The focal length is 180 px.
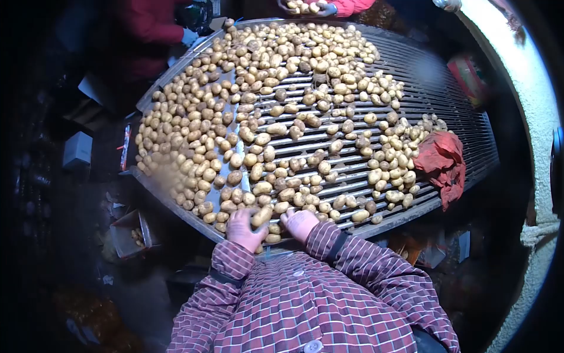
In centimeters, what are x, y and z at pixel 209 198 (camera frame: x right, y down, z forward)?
(-23.1, 7.0, 54.7)

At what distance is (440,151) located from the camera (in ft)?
1.837

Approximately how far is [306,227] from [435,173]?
24.40 inches

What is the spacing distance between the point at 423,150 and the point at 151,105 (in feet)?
3.708

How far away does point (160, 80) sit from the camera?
55.2 centimetres

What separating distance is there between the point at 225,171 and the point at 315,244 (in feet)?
1.169

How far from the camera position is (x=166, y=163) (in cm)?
53.9

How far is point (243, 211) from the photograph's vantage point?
0.431 m

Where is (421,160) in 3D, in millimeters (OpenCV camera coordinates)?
(538, -61, 552)

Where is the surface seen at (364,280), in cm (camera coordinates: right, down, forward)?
(17.3, 22.5, 31.4)

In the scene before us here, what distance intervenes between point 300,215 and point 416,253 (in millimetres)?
883

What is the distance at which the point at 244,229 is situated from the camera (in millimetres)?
393

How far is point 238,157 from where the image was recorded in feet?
1.797

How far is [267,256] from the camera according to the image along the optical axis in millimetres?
491

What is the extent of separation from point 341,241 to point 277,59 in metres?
0.655

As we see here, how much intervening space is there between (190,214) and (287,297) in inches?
16.21

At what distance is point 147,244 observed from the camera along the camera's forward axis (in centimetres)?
61.9

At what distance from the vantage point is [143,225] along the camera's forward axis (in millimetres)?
661
